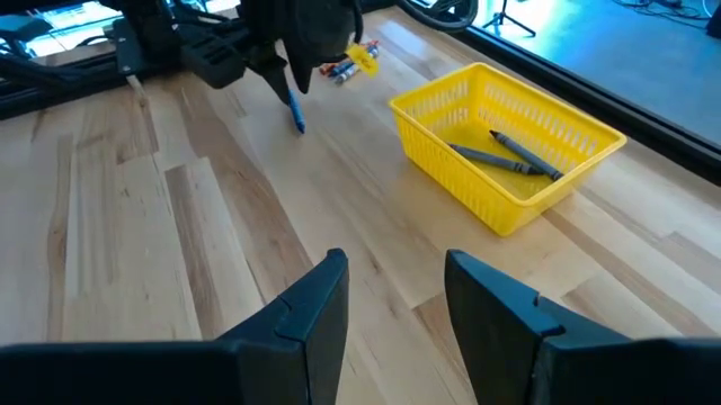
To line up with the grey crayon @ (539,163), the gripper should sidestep right.
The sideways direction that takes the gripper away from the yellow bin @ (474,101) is left.
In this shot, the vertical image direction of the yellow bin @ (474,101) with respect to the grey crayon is up.
